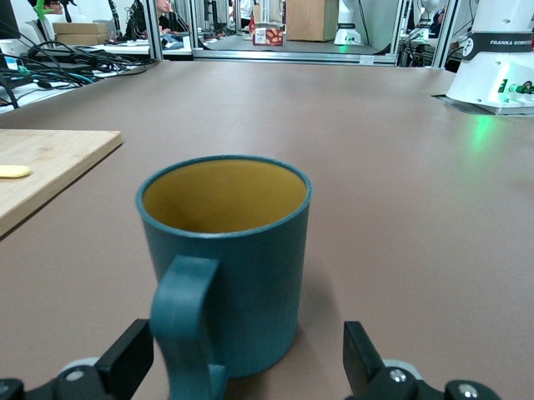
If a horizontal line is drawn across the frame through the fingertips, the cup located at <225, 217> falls above it.
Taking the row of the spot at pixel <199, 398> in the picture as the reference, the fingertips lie above it.
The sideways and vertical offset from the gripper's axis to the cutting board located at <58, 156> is 9.7 inches to the left and 3.9 inches up.
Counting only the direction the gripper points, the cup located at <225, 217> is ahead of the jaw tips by 1.1 inches.
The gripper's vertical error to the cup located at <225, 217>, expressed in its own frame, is 2.0 inches up.
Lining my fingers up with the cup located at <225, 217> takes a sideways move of 0.6 inches to the left.
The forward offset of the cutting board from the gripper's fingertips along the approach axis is 9.2 inches.
